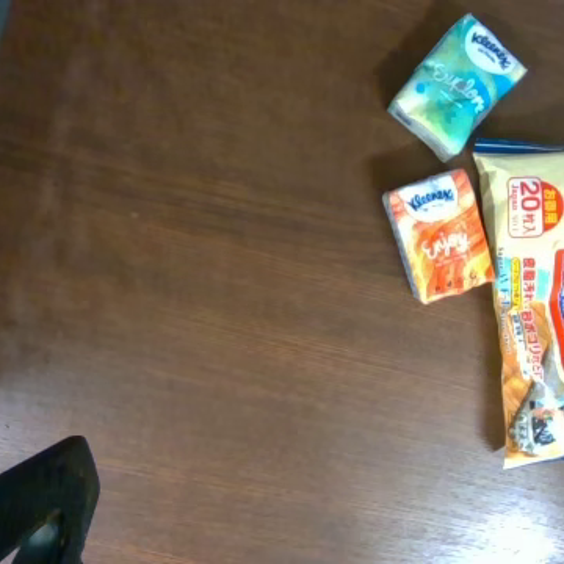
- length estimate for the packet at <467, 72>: 7.3 centimeters
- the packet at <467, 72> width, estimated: 4.8 centimeters
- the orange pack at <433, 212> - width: 5.4 centimeters
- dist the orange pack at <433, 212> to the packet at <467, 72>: 8.7 centimeters
